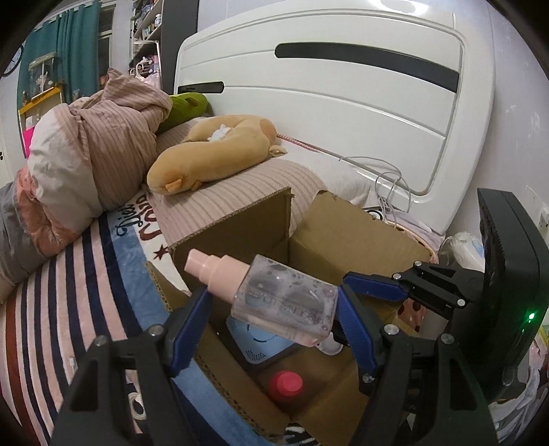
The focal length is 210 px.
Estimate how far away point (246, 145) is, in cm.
43.2
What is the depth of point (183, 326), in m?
0.08
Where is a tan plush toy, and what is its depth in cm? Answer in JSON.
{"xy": [197, 161], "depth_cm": 37.6}
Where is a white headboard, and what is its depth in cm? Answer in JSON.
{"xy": [393, 81], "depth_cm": 32.3}
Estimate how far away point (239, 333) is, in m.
0.24
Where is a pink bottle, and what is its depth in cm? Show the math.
Position in the image: (269, 294)
Edges: (247, 322), (273, 260)
Size in pixels = √((273 - 247)² + (322 - 260)²) = 67 px
Actual size ≈ 3.6 cm
Distance = focal length · actual size / size in pixels = 210 · 3.6 / 67 = 11.3 cm
